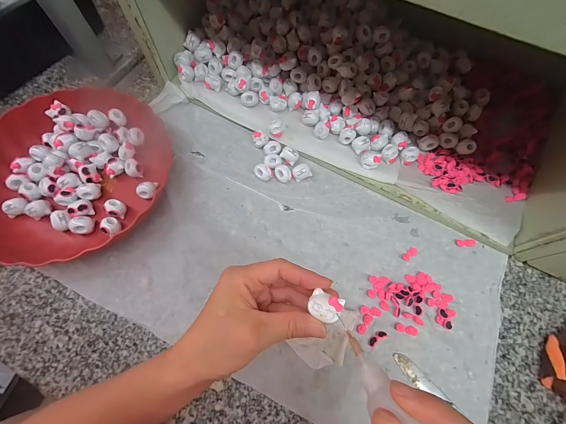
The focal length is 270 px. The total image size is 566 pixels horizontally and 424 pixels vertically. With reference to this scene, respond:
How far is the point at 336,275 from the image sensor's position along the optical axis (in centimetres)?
33.4

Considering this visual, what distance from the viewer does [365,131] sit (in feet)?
1.20

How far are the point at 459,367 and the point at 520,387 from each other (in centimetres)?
6.8

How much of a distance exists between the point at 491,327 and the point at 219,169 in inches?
15.80

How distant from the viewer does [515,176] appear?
37.7 centimetres

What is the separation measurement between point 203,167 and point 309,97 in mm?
183

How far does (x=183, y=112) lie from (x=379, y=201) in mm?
329

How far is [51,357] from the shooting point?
293mm

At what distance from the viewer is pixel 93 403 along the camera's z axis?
0.21 metres

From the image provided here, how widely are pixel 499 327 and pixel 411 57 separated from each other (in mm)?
408

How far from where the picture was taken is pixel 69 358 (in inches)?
11.54

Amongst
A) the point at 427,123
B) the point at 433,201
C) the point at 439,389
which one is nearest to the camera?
the point at 439,389

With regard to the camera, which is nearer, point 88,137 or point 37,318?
point 37,318

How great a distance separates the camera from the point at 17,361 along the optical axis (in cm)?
29.0

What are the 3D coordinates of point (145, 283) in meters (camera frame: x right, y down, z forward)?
(-0.168, 0.087, 0.324)

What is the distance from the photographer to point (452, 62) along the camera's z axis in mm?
432

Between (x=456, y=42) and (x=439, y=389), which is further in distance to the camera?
(x=456, y=42)

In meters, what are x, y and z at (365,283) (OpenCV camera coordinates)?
(0.104, 0.090, 0.333)

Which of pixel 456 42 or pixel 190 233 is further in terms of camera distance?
pixel 456 42

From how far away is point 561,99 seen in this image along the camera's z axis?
405 millimetres

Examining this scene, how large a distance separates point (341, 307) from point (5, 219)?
42.2 cm

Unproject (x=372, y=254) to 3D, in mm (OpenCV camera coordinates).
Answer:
(116, 55, 346)

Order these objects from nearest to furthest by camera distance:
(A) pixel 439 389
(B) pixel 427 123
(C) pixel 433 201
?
(A) pixel 439 389 → (C) pixel 433 201 → (B) pixel 427 123
